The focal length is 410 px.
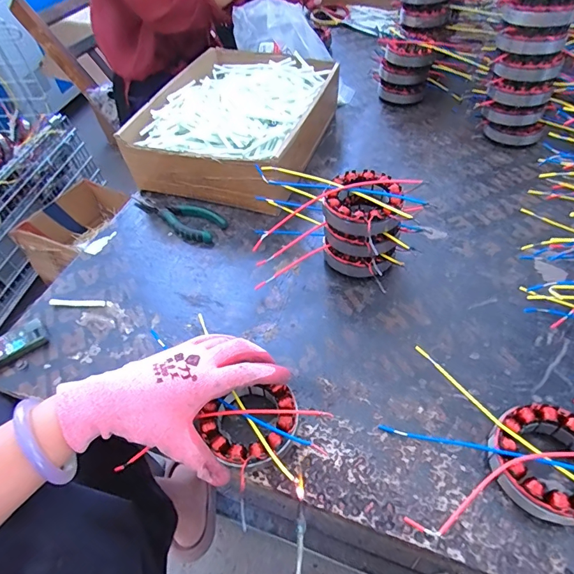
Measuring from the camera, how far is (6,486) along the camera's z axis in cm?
28.5

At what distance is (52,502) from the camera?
12.39 inches

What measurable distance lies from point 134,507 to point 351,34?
40.83 inches

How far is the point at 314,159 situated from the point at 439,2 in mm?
360

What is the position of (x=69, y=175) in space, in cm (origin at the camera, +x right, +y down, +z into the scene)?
(-68.8, -35.3, 129.5)

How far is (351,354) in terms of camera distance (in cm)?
42.4

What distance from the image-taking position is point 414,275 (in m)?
0.487

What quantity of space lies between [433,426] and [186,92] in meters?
0.601

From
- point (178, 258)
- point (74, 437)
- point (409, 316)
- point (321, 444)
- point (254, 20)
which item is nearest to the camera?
point (74, 437)

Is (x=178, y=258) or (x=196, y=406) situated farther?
(x=178, y=258)

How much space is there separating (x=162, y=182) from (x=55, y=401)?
37.2 centimetres

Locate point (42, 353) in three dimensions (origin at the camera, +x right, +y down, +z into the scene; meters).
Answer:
(-0.270, 0.073, 0.452)

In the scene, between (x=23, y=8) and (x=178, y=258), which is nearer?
(x=178, y=258)

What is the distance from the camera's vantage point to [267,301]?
1.569ft

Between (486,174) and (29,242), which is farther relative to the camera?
(29,242)

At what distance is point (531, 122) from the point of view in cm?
61.4

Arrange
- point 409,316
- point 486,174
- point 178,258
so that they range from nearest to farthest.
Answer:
point 409,316 < point 178,258 < point 486,174

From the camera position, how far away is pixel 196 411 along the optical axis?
0.330m

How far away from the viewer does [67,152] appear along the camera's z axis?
126.6cm

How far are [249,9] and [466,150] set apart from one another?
450 mm

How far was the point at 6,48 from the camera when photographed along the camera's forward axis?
110.1 cm

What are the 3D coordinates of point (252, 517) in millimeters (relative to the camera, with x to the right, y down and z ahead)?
(-58, 390, 691)

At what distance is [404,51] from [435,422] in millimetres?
619
